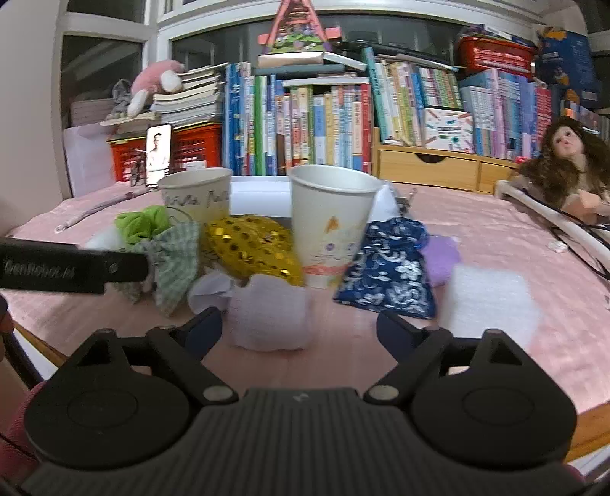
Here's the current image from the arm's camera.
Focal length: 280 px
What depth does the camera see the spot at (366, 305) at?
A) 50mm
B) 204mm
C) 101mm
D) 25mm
B
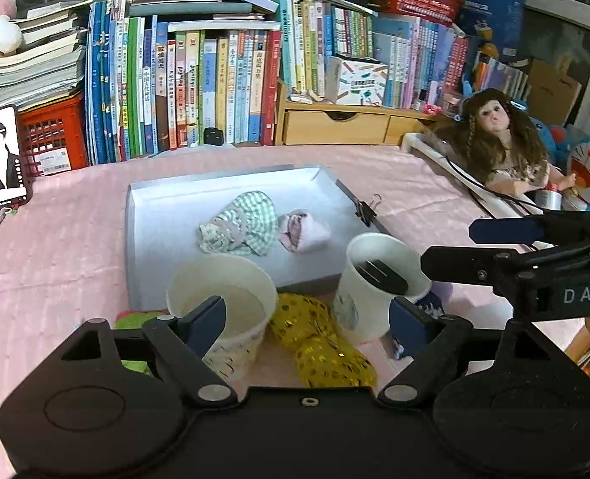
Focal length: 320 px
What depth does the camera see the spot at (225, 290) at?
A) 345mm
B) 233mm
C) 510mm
B
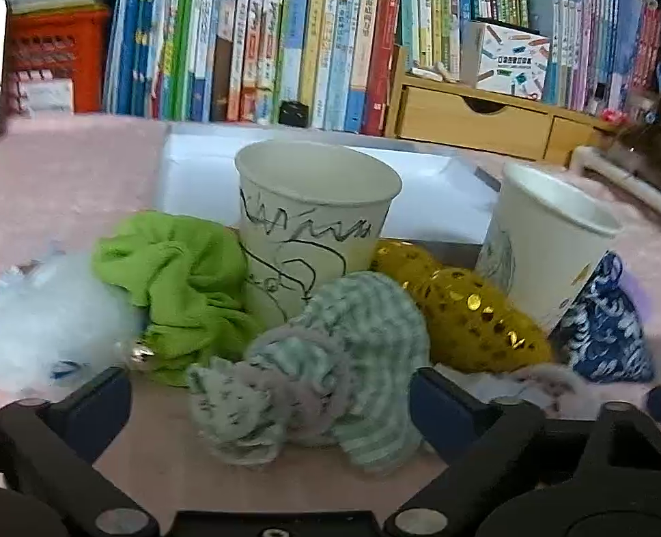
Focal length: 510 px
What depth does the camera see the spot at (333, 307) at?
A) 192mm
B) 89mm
A
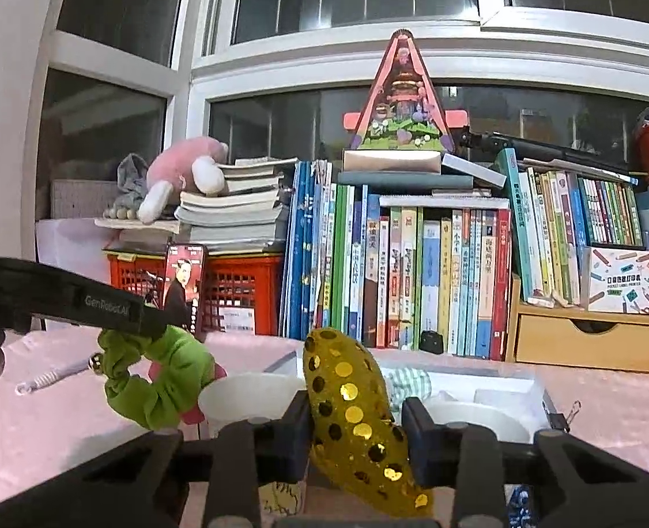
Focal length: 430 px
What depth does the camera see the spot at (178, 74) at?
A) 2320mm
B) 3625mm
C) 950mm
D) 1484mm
C
